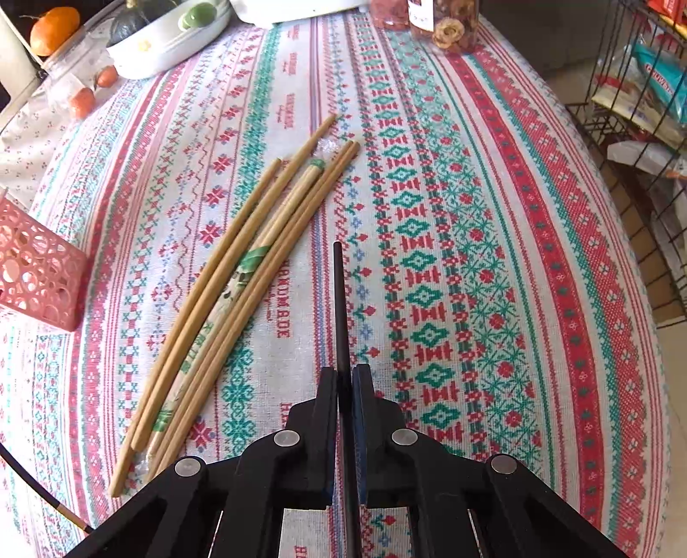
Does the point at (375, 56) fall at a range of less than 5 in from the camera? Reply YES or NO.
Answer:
NO
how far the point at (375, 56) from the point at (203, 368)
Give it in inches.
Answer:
10.5 in
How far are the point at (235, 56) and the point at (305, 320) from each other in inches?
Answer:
11.8 in
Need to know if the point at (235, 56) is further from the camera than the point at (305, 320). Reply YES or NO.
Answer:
YES
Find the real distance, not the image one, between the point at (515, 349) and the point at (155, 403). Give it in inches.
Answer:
7.3 in
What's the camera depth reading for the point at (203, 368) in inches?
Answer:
5.7 in
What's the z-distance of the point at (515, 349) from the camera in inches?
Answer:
4.9 in
